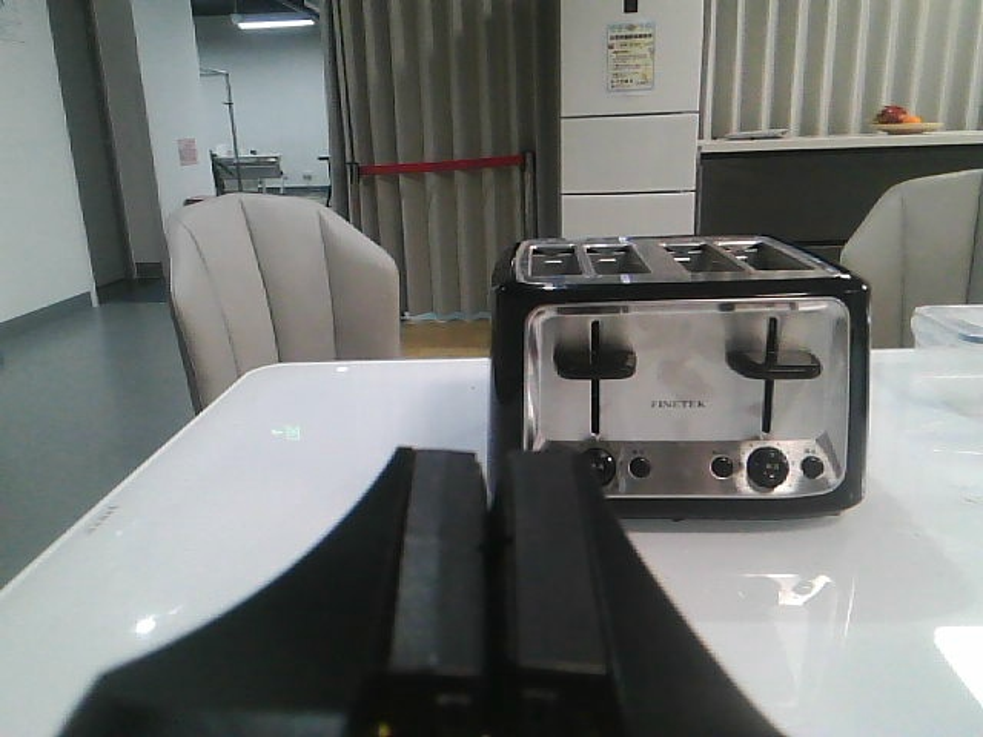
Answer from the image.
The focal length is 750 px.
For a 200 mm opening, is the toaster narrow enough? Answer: no
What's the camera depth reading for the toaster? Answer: 505 mm
